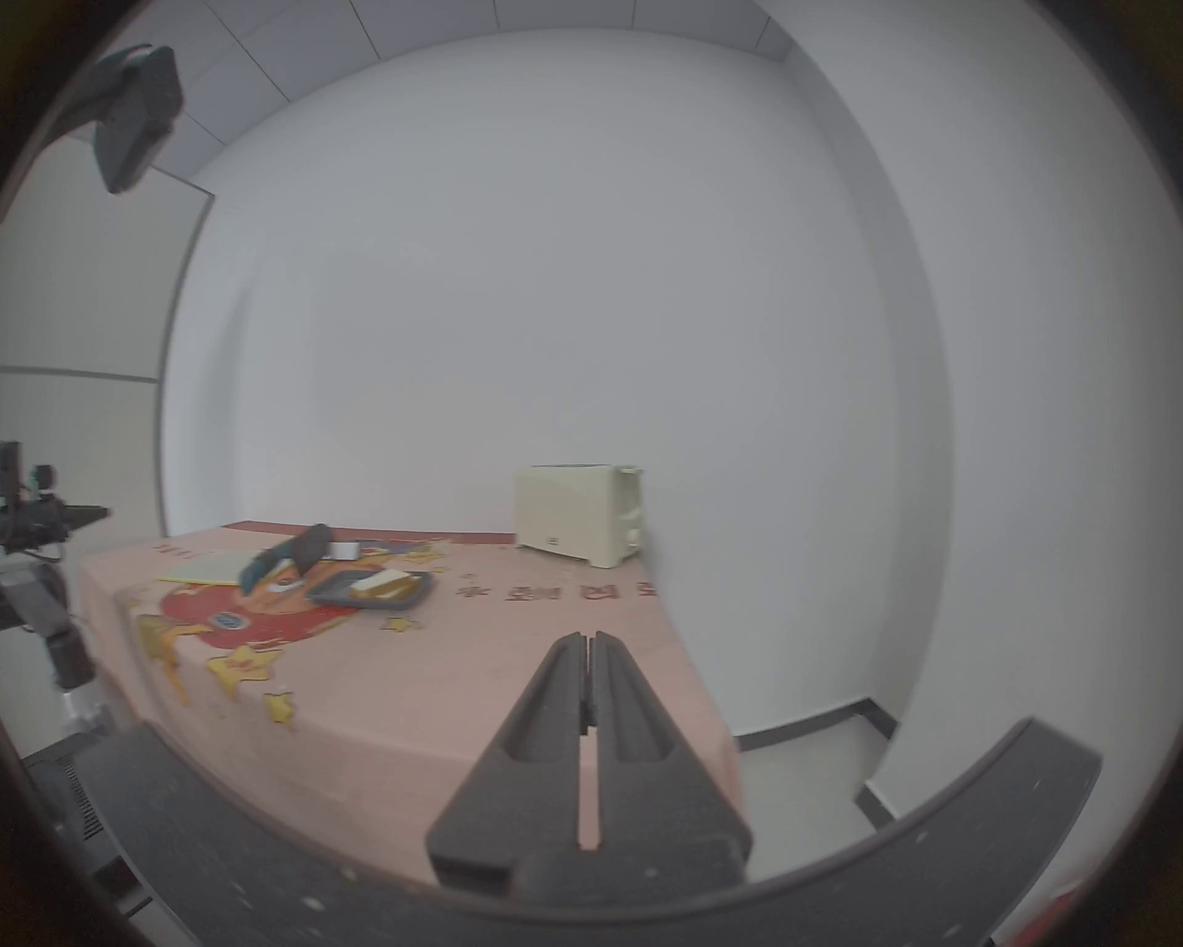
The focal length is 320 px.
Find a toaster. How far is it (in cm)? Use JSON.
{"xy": [581, 511], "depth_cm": 51.5}
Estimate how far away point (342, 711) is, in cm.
16.1
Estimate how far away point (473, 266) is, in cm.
71.2
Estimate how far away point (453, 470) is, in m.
0.734
